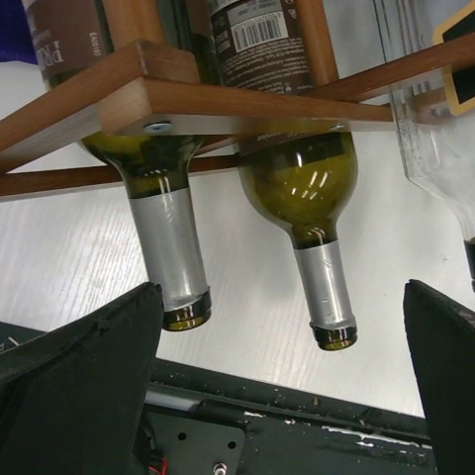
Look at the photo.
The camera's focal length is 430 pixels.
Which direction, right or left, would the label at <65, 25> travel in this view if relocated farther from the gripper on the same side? left
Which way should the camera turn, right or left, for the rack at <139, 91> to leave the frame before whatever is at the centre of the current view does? right
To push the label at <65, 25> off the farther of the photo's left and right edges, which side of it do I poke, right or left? left
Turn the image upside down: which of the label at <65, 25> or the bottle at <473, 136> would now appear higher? the bottle
